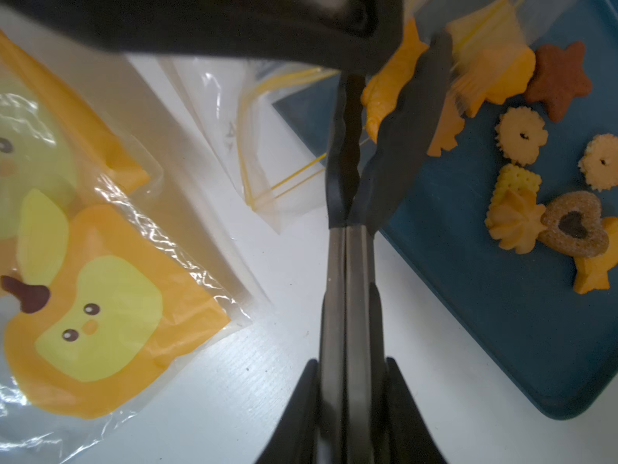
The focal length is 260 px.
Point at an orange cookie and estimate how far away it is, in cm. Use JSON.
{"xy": [602, 163], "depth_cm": 22.1}
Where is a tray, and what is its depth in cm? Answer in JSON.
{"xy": [561, 339], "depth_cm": 22.9}
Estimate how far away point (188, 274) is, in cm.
15.9
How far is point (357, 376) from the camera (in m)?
0.076
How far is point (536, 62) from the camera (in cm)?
20.0
